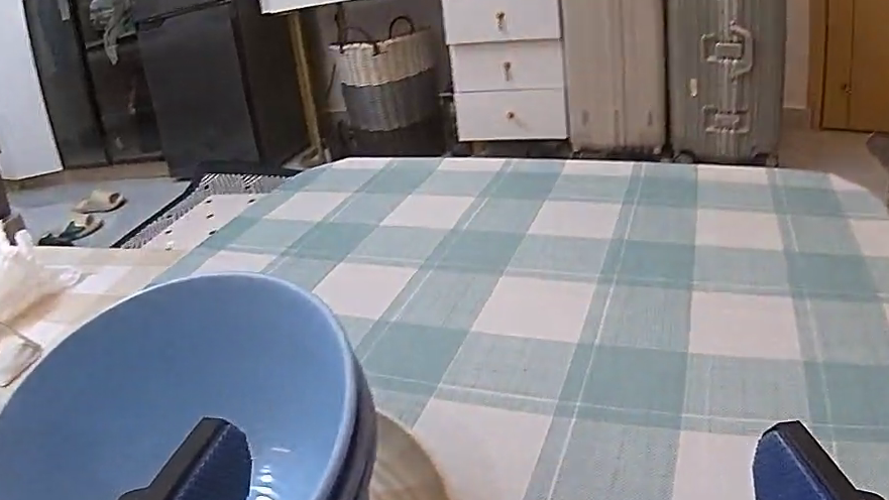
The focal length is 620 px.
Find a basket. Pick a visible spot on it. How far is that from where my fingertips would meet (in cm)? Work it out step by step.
Where the fingertips would meet: pixel (505, 422), depth ≈ 12.9 cm
Basket: pixel (392, 78), depth ≈ 222.1 cm
Forward = object depth - fingertip depth = 222.1 - 12.9 = 209.2 cm
Right of the fingertips ≈ -40.3 cm
Down from the fingertips ≈ -68.1 cm
Total distance = √(forward² + right² + down²) = √(209.2² + (-40.3)² + (-68.1)²) = 223.7 cm
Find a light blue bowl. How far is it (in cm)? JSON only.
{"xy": [251, 351], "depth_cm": 25.6}
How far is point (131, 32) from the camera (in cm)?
229.6
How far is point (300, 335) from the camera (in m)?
0.240
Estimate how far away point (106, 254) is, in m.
0.931
